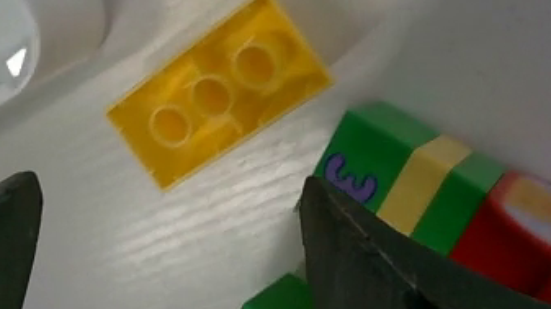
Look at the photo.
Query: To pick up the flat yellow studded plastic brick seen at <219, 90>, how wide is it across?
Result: 30 mm
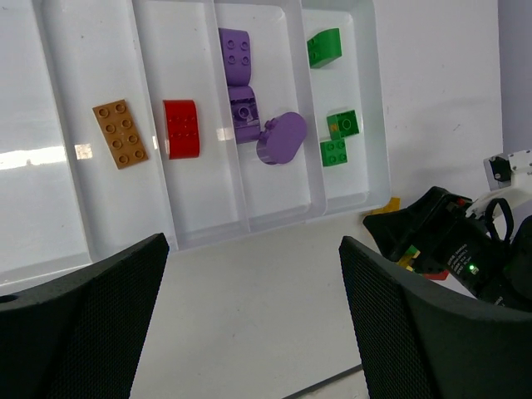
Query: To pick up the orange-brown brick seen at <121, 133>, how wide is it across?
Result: 31 mm
